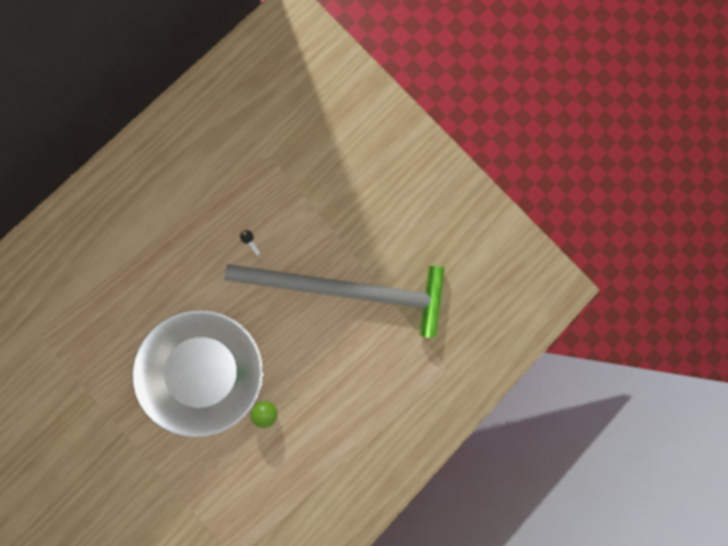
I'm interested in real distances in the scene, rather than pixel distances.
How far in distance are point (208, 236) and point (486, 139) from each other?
1.066m

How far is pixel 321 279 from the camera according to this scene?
3.137 ft

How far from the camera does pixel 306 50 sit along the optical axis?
0.997m

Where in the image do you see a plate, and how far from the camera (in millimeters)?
[197,374], 944 millimeters

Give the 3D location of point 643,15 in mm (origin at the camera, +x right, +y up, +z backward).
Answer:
(840, 773, -1874)

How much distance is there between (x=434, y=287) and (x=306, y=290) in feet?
0.643

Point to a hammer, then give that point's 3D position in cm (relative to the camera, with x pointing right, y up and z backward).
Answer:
[353,290], at (-1.5, -2.7, -95.7)

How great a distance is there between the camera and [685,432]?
0.952 meters

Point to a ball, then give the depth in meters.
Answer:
(264, 414), 0.917 meters

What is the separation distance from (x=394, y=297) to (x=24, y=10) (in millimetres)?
595

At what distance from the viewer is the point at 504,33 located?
1.819 metres

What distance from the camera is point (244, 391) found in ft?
3.090

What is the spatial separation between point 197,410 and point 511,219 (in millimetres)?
572

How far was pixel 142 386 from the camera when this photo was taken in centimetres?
92.2

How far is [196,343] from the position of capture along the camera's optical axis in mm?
946

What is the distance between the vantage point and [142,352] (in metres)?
0.923

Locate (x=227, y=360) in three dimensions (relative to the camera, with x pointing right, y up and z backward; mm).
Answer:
(-204, -131, -950)

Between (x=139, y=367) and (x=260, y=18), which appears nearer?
(x=139, y=367)
